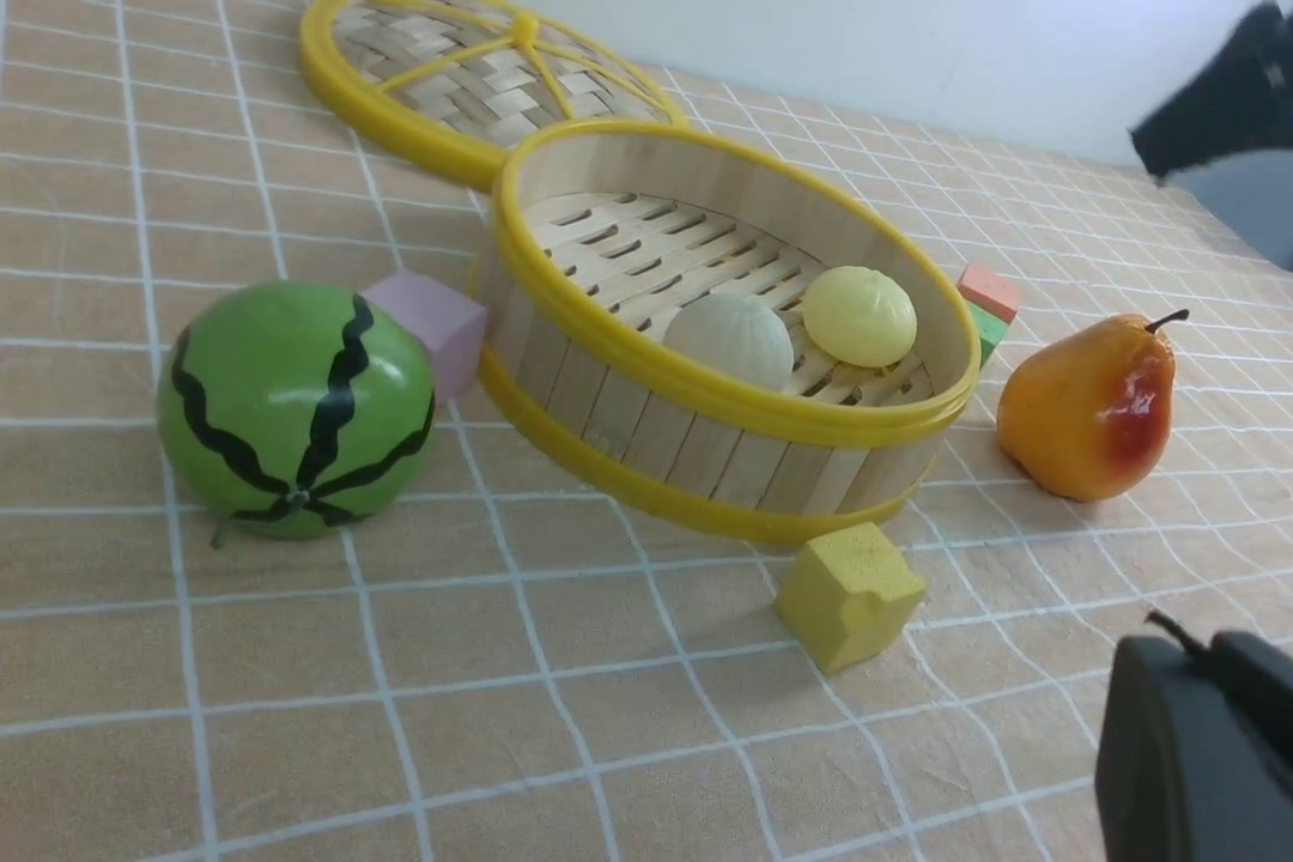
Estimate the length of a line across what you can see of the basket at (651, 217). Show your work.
True size ≈ 19.0 cm
Edges: (492, 238), (940, 437)
Size in the image = √((940 − 492)² + (437 − 238)²) = 490 px
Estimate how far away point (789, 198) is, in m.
0.56
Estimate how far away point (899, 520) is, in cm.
47.1
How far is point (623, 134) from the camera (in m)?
0.52
